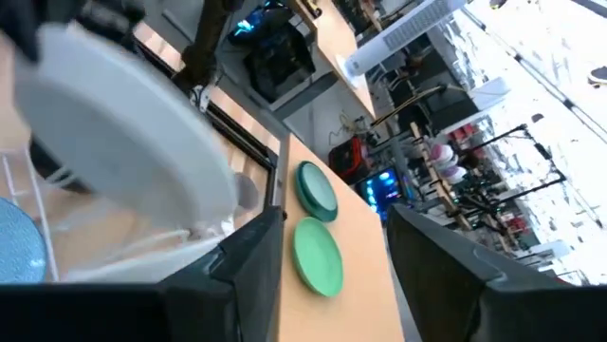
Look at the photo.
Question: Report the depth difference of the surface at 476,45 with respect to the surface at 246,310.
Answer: 492.3 cm

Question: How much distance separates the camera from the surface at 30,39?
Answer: 21.3 cm

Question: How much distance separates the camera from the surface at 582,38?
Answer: 419.7 cm

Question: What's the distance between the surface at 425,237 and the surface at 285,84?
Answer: 264.0 cm

